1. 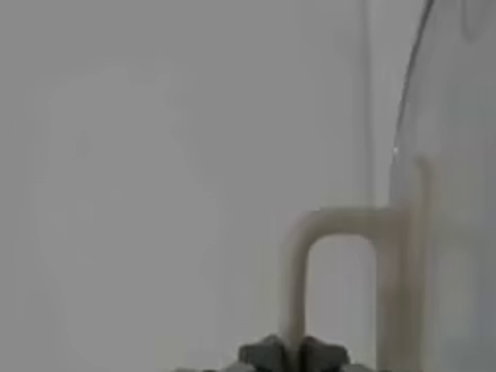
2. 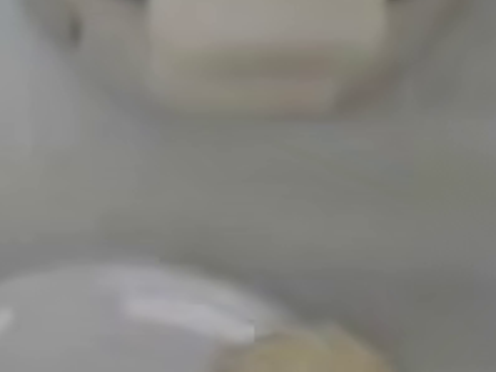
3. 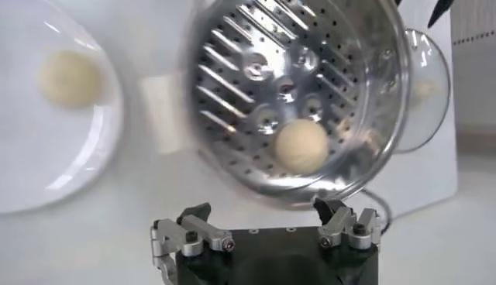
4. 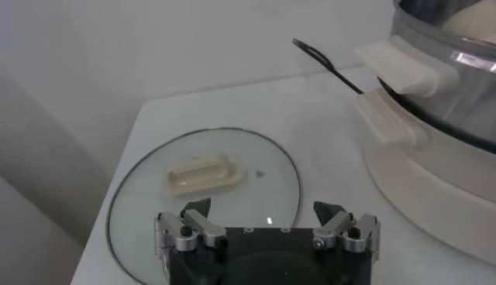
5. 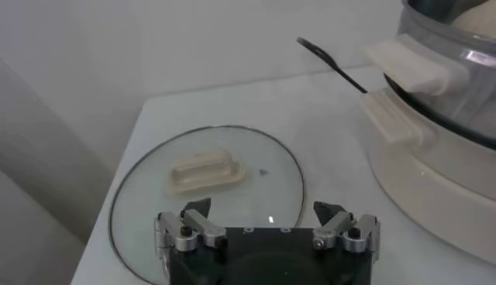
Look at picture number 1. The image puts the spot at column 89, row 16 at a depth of nineteen inches.
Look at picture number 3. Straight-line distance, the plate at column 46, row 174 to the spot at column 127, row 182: five inches.
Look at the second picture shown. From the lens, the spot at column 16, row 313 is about seventeen inches away.
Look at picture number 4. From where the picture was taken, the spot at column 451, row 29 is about twelve inches away.
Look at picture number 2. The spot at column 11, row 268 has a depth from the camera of eighteen inches.
